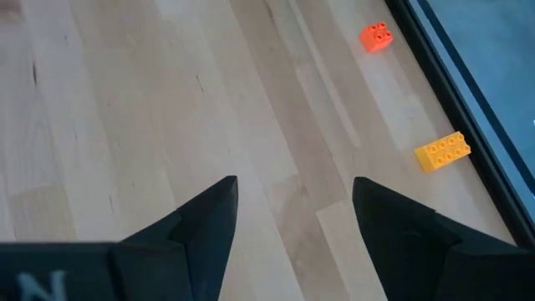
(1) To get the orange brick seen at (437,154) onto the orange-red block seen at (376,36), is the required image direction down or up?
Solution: up
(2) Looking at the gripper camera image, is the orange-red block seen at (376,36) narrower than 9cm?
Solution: yes
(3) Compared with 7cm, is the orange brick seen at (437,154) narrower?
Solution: yes
